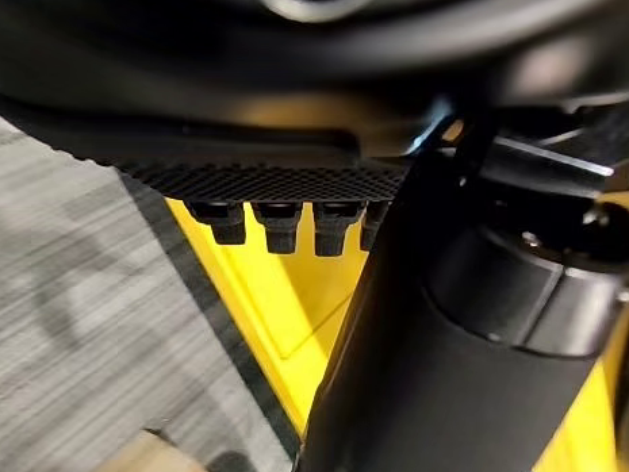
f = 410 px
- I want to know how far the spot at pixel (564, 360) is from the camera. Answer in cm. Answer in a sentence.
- The camera is 6.1 centimeters from the spot at pixel (564, 360).
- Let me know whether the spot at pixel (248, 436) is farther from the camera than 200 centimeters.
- no
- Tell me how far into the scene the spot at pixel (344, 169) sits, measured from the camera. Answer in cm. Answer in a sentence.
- That's 8.7 centimeters.
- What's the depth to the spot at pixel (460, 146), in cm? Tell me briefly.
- Close to 6.5 centimeters.
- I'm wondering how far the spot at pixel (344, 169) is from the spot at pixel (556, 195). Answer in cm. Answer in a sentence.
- The distance is about 3.9 centimeters.
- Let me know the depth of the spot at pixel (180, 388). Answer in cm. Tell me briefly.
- Maybe 74.6 centimeters.
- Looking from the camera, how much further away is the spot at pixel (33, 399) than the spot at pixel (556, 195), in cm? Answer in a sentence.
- The spot at pixel (33, 399) is farther by 51.2 centimeters.
